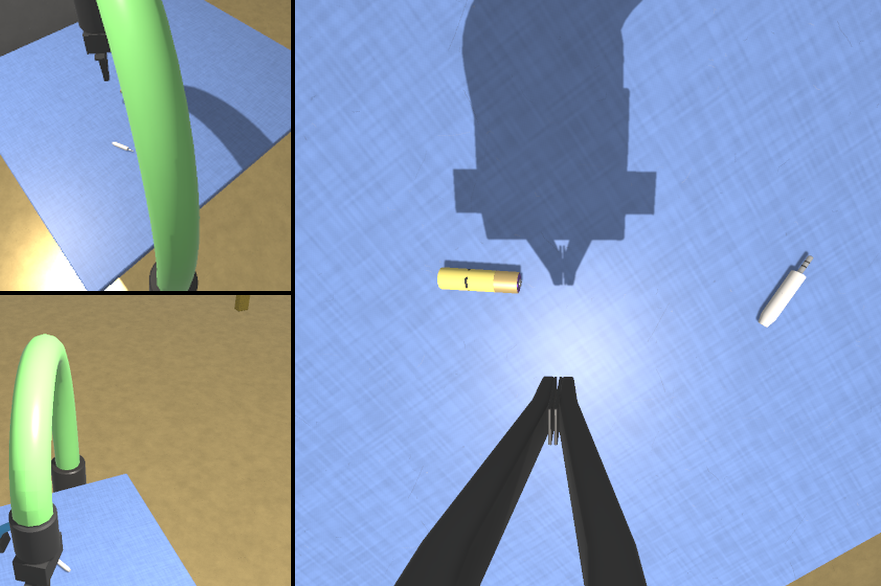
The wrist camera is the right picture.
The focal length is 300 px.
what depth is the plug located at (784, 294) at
20.7cm
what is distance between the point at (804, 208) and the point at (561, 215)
16.4cm
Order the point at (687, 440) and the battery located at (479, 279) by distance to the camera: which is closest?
the battery located at (479, 279)
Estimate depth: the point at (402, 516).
23.9cm
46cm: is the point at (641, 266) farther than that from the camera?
no
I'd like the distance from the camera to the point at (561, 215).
20.0cm
